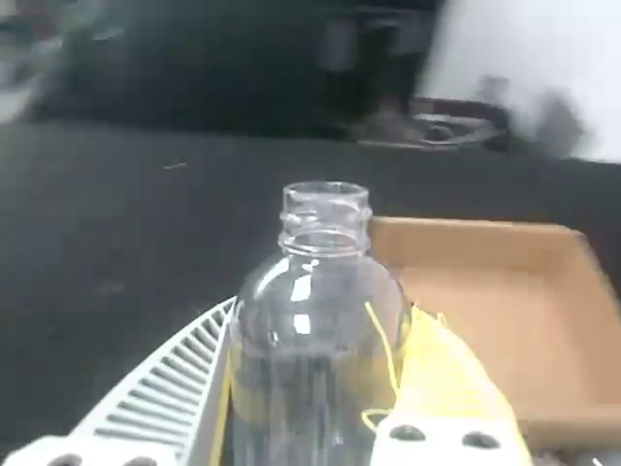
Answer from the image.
depth check: the spot at pixel (135, 420) vs the spot at pixel (35, 419), which is farther Answer: spot at pixel (35, 419)
depth check: the spot at pixel (556, 238) vs the spot at pixel (523, 213), which is farther Answer: spot at pixel (523, 213)
depth check: the spot at pixel (558, 33) vs the spot at pixel (451, 191), which is farther Answer: spot at pixel (558, 33)
Could you estimate how far the spot at pixel (592, 238) is from the camera in inches? Just the number. Answer: 16.5
How far is the spot at pixel (523, 213) located from the spot at pixel (35, 419) in inches? Just the number. Answer: 17.4
